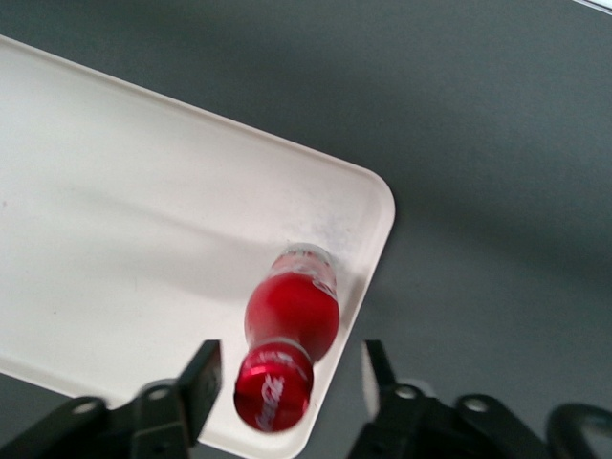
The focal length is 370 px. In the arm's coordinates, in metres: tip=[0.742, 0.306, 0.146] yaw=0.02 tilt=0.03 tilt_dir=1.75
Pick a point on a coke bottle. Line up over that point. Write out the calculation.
Coke bottle: pixel (291, 330)
Where the gripper would land: (287, 356)
Gap right in the image ≈ 0.001 m
Gap up in the image ≈ 0.007 m
Image right, in the arm's axes = (cos(yaw), sin(yaw)) = (cos(0.02), sin(0.02)) = (1.000, 0.020)
Image up, in the arm's axes = (-sin(yaw), cos(yaw)) = (-0.020, 1.000)
Move = gap right * image right + gap up * image up = 0.001 * (1.000, 0.020) + 0.007 * (-0.020, 1.000) = (0.001, 0.007) m
Target = tip + move = (0.742, 0.306) + (0.001, 0.007) = (0.743, 0.313) m
Distance to move = sqrt(0.001^2 + 0.007^2) = 0.007 m
Already lined up (within 0.02 m)? 0.007 < 0.02, so yes
